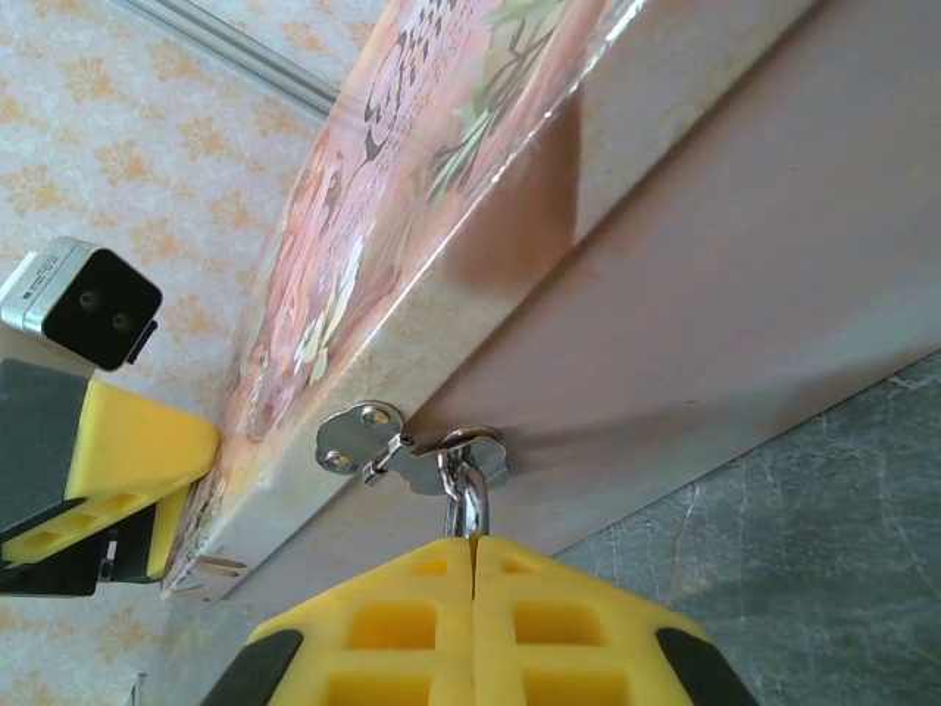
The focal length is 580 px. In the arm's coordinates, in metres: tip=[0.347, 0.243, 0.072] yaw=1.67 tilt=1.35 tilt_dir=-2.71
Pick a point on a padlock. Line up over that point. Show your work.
Padlock: at (468, 500)
Spot straight below the gripper: (702, 621)
Error right in the image ~ -0.001 m
Error up in the image ~ 0.011 m
Image right, in the arm's axes = (cos(yaw), sin(yaw)) = (cos(1.67), sin(1.67)) = (-0.099, 0.995)
Image up, in the arm's axes = (-sin(yaw), cos(yaw)) = (-0.995, -0.099)
Move = error right * image right + error up * image up = -0.001 * (-0.099, 0.995) + 0.011 * (-0.995, -0.099) = (-0.011, -0.002) m
New position = tip + move = (0.347, 0.243) + (-0.011, -0.002) = (0.336, 0.241) m
Length of the move = sqrt((-0.011)**2 + (-0.002)**2) = 0.011 m
Already lined up (within 0.02 m)? 0.011 < 0.02, so yes
